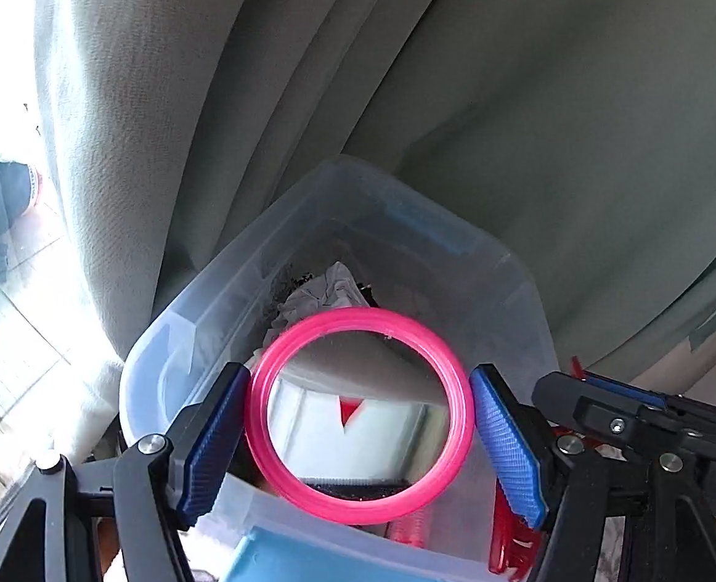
Query: In three-dimensional space, how far apart are the surface at (561,84) and the surface at (286,307), in mm? No need to be exact.
Result: It comes to 329 millimeters.
Query: which one is more distant the surface at (431,242) or the surface at (286,307)
Result: The surface at (431,242) is the farther one.
Query: distance camera the surface at (484,52)
Use mm. No need to be exact.
Result: Looks like 286 millimeters.
